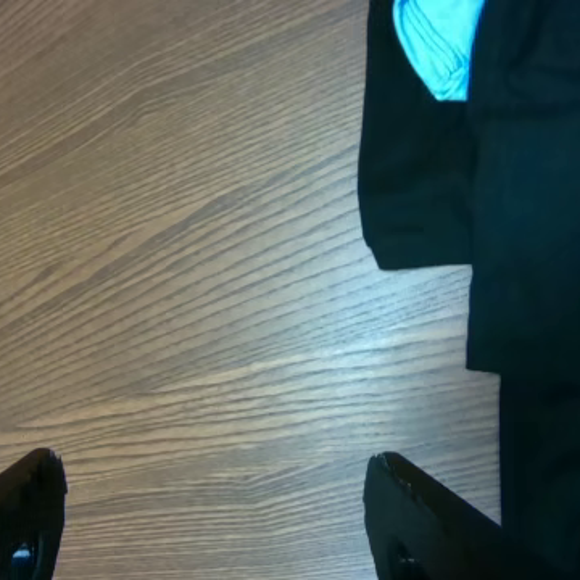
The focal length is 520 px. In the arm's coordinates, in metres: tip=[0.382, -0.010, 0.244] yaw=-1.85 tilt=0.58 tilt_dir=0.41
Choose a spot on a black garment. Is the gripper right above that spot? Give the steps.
Black garment: at (556, 182)
Spot straight below the gripper: (371, 348)
Gap right in the picture ≈ 0.094 m
Gap up in the picture ≈ 0.092 m
Picture right, in the arm's axes = (cos(yaw), sin(yaw)) = (cos(-1.85), sin(-1.85)) = (-0.276, -0.961)
Picture up, in the arm's axes = (-sin(yaw), cos(yaw)) = (0.961, -0.276)
Move = gap right × picture right + gap up × picture up = 0.094 × (-0.276, -0.961) + 0.092 × (0.961, -0.276) = (0.062, -0.116) m
New position = tip + move = (0.382, -0.010) + (0.062, -0.116) = (0.444, -0.126) m
Length of the move = √(0.062² + (-0.116)²) = 0.132 m
Lined up (within 0.02 m)? 0.132 ≥ 0.02, so no
